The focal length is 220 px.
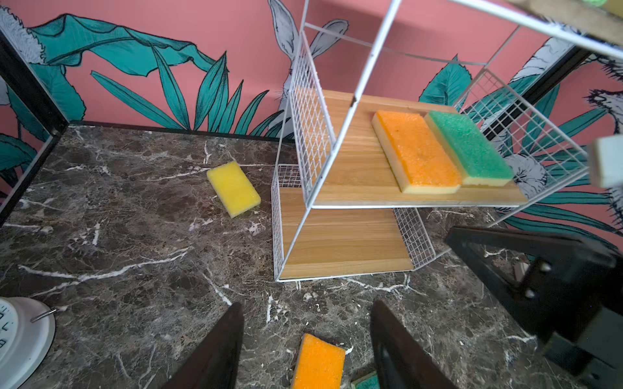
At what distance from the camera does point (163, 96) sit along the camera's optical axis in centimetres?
50.2

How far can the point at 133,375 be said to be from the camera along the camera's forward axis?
0.965 ft

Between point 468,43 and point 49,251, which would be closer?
point 49,251

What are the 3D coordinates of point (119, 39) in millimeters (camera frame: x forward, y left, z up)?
(408, 349, 262)

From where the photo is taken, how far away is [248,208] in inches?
18.01

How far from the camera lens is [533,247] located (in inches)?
6.05

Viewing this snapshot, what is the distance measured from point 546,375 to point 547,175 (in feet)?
1.544

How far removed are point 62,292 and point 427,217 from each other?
0.739 meters

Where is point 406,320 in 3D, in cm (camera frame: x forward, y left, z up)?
(41.8, -19.3, -23.7)

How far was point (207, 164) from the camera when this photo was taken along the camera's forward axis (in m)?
0.511

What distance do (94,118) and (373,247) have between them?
2.323ft

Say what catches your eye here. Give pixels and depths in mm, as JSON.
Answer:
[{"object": "yellow sponge", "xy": [234, 188], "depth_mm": 467}]

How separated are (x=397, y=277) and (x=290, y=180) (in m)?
0.313

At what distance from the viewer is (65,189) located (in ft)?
1.328

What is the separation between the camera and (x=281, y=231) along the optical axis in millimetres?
416

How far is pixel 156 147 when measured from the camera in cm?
50.1

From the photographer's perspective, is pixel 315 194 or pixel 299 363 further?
pixel 299 363

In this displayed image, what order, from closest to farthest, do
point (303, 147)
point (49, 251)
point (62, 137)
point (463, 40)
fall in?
point (303, 147)
point (49, 251)
point (62, 137)
point (463, 40)
